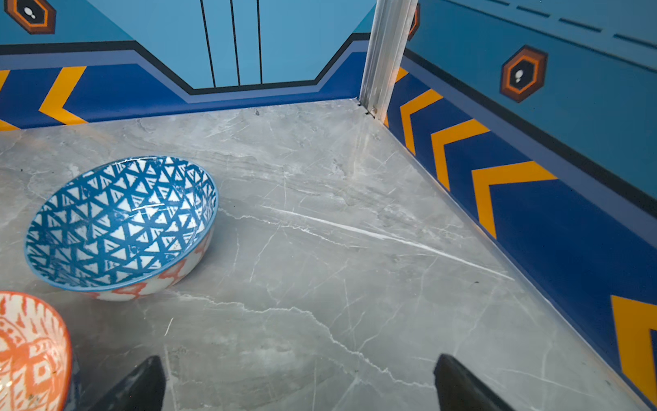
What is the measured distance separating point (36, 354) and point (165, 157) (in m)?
0.144

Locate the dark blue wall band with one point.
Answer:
(137,91)

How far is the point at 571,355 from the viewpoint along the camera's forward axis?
0.209 meters

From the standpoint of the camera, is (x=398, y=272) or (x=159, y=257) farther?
(x=398, y=272)

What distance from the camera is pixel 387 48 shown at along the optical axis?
0.446 metres

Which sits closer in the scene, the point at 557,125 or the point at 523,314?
the point at 523,314

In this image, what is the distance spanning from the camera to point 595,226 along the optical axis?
0.833 ft

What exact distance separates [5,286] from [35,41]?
0.945 feet

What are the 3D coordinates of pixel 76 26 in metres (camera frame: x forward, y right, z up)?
(0.302, -0.303, 0.202)

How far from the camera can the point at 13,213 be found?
0.222m

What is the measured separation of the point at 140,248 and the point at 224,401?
12.9 cm

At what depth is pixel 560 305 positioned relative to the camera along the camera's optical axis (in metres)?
0.290

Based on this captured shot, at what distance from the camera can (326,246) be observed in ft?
0.806

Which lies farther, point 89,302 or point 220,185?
point 220,185

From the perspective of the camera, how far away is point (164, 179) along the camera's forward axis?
0.218 m

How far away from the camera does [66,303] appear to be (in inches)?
6.95

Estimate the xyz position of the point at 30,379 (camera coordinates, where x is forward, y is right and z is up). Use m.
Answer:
(0.134, -0.168, -0.092)

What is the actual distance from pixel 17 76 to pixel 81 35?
9.5cm
